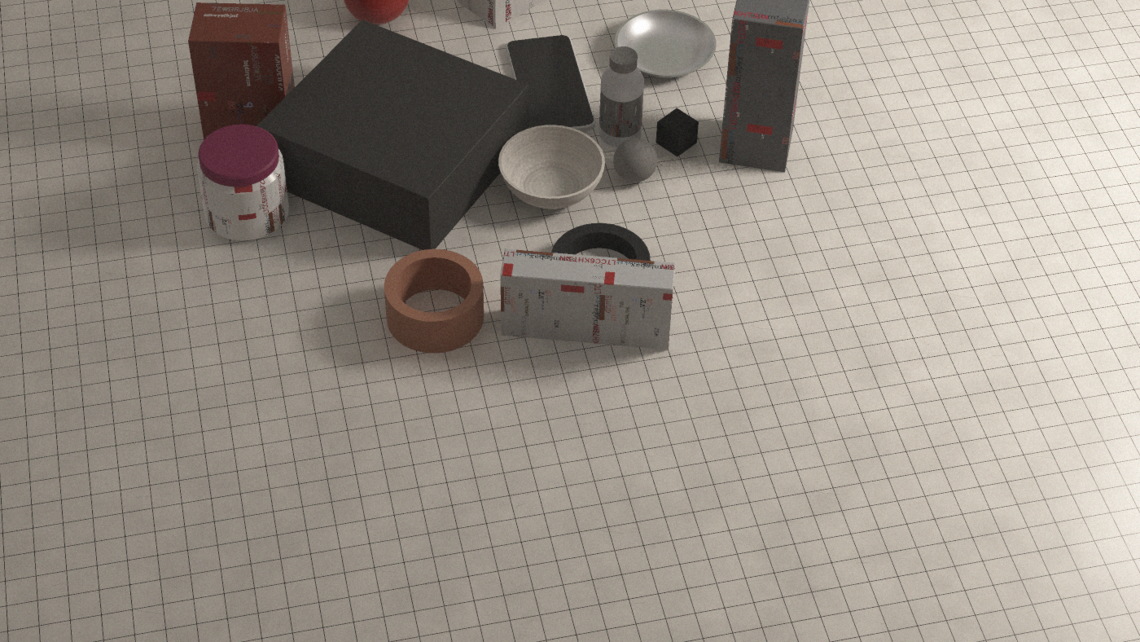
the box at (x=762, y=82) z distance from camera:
7.2 feet
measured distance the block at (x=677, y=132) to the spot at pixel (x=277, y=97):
1.4 feet
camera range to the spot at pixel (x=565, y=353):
6.9 feet
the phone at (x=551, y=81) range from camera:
7.7 feet
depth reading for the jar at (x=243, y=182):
7.0 feet
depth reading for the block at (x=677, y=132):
7.4 feet
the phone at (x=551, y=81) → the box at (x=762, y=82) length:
0.9 feet
